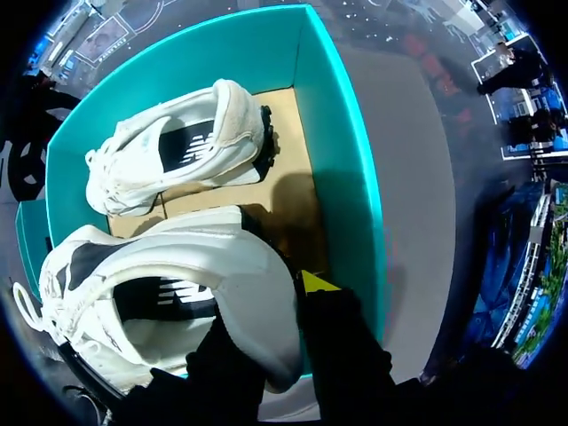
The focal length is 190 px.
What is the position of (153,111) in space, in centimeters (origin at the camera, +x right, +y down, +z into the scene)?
(-12.2, -8.4, 12.3)

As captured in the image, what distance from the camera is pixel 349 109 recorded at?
0.319ft

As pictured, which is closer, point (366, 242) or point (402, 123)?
point (366, 242)

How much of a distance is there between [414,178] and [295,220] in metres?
0.202

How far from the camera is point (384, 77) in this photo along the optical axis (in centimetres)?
23.6

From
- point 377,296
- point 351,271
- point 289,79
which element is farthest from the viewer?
point 289,79

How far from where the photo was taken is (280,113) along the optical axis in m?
0.225

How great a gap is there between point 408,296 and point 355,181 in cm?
29.8

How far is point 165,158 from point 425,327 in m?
0.580

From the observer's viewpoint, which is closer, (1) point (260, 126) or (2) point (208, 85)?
(1) point (260, 126)

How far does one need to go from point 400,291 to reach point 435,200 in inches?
6.72

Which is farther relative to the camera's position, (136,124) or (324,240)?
(324,240)

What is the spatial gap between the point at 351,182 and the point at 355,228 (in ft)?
0.113

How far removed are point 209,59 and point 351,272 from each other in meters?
0.239

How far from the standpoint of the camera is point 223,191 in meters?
0.228

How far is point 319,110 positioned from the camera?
0.145 metres

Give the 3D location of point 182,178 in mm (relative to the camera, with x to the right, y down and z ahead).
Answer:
(-86, -21, 135)

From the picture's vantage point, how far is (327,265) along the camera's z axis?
240 millimetres

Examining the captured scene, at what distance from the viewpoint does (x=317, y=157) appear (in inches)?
7.67

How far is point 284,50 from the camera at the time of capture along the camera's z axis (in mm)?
142

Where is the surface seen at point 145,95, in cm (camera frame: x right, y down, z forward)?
(-15.7, -11.9, 13.5)

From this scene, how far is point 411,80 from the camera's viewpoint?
9.42 inches

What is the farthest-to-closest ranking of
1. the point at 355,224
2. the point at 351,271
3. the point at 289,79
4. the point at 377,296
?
the point at 289,79, the point at 351,271, the point at 355,224, the point at 377,296
